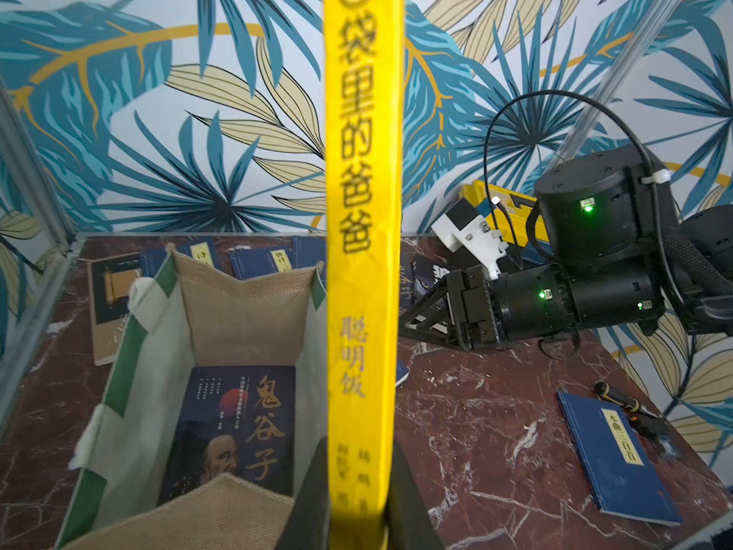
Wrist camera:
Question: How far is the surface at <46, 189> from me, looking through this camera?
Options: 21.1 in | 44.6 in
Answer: 21.1 in

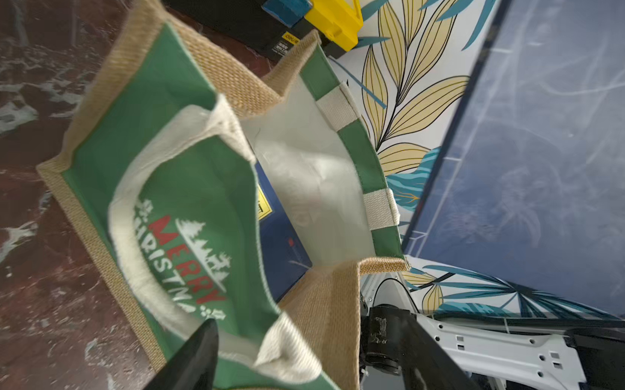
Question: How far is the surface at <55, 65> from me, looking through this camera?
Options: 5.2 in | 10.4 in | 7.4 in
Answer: 10.4 in

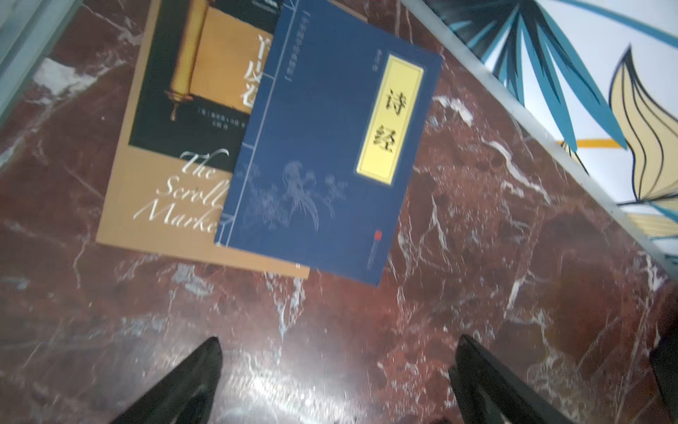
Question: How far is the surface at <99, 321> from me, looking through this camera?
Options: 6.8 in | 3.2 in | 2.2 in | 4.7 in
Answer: 6.8 in

